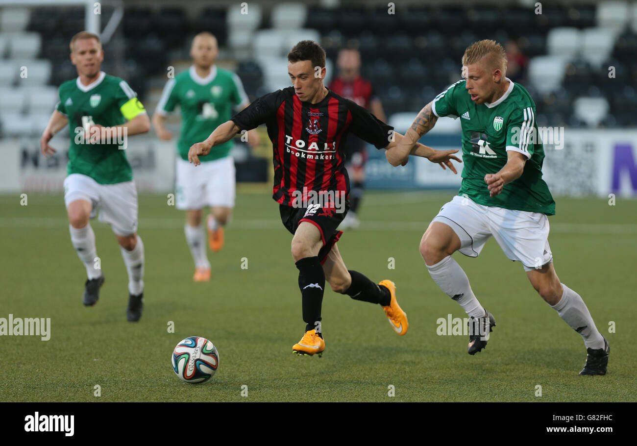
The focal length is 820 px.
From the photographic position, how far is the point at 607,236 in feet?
39.0

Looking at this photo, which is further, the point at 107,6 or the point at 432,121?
the point at 107,6

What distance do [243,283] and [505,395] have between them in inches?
176

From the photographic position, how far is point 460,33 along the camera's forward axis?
2331 cm

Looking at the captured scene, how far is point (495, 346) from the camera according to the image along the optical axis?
5.71 metres

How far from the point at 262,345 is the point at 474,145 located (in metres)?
2.02

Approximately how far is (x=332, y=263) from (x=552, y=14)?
2047 cm

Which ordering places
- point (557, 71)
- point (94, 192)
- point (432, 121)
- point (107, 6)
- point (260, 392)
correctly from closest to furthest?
point (260, 392)
point (432, 121)
point (94, 192)
point (107, 6)
point (557, 71)

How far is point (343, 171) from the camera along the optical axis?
214 inches

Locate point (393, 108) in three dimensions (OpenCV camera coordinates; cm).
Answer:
(193, -296, 2119)

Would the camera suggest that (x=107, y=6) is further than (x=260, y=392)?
Yes

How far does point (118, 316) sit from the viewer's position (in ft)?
22.4

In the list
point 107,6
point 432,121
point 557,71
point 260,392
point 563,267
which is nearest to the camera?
point 260,392

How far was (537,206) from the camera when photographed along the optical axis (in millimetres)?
4996

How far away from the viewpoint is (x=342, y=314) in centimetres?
700

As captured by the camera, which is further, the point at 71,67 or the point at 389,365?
the point at 71,67

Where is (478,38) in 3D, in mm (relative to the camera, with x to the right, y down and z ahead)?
(4509, -5184, 23000)

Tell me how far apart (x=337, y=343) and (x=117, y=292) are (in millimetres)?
3026

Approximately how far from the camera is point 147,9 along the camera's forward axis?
24.5 meters

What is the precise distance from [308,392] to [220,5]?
22.8m

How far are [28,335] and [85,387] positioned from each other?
1637 mm

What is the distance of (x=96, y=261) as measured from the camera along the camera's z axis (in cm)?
672

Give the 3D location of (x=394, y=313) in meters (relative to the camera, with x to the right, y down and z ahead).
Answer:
(0.54, 0.64, 5.83)
